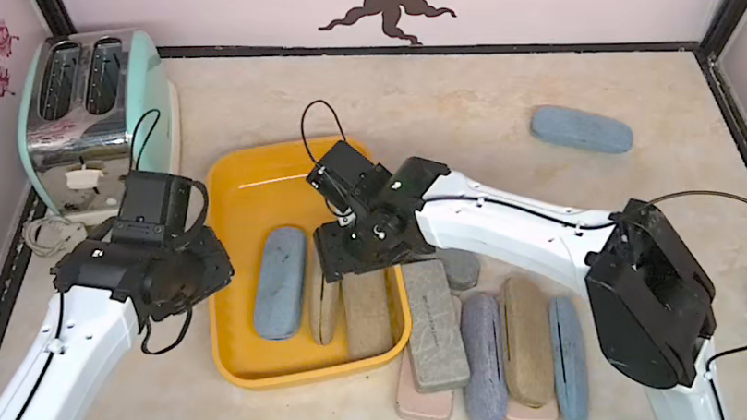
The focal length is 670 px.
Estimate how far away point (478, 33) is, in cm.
126.3
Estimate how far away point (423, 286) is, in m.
0.876
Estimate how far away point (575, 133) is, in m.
1.077
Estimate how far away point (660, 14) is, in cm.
130.5
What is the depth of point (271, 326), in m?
0.877
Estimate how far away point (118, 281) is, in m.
0.551
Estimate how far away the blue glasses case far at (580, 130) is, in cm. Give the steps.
Edge pixels: (529, 117), (630, 142)
True span ~ 16.3 cm
Span in the image = sqrt((630 - 529)**2 + (142 - 117)**2) = 104 px
Depth = focal length * true span / span in the image = 670 * 16.3 / 104 = 105.0 cm
